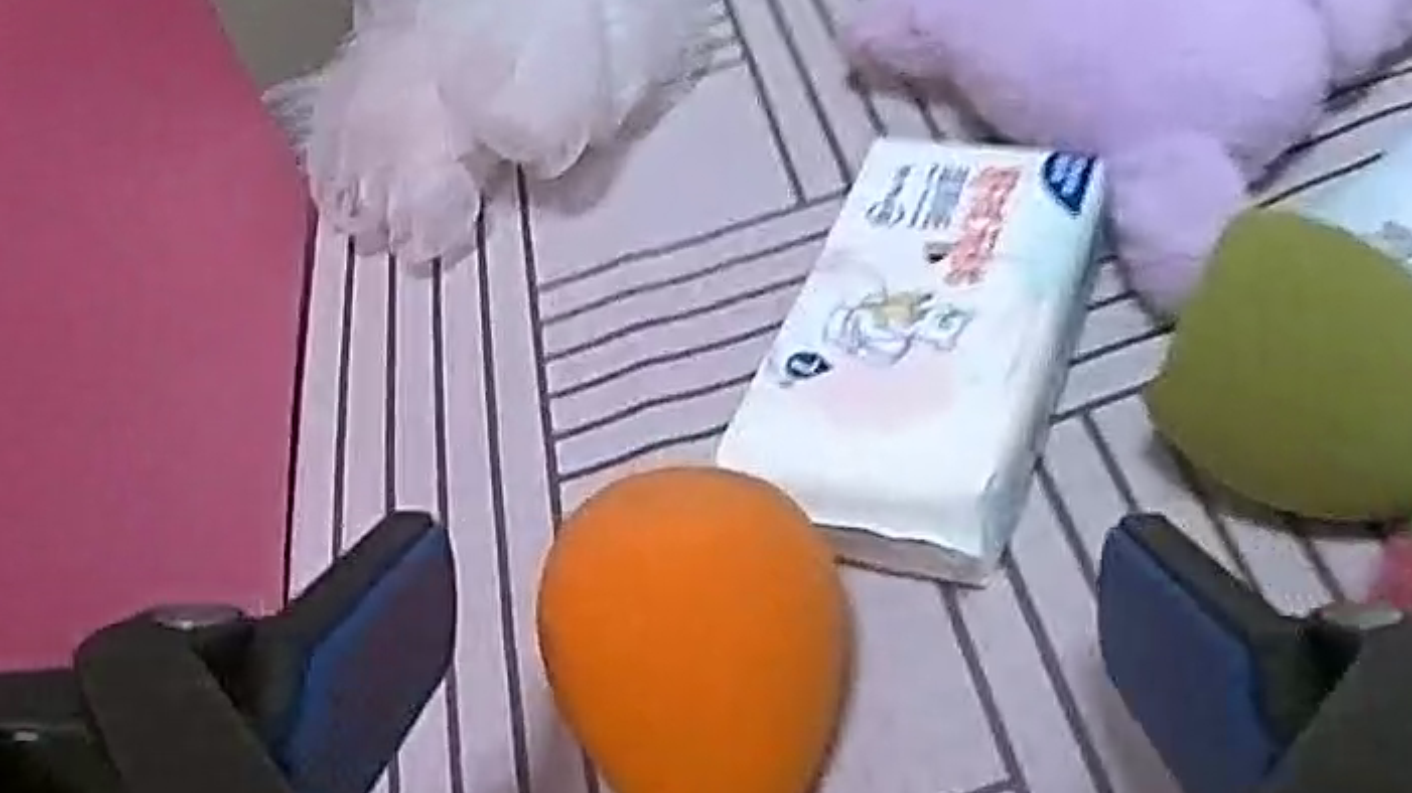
Q1. If a bug swapped left and right in a detector, which object would it wrongly call the right one, the orange teardrop-shaped sponge at (685,606) or the lilac plush animal?
A1. the orange teardrop-shaped sponge

Q2. Which appears later when sweeping across the photo from left to right, the lilac plush animal or the orange teardrop-shaped sponge at (685,606)?
A2. the lilac plush animal

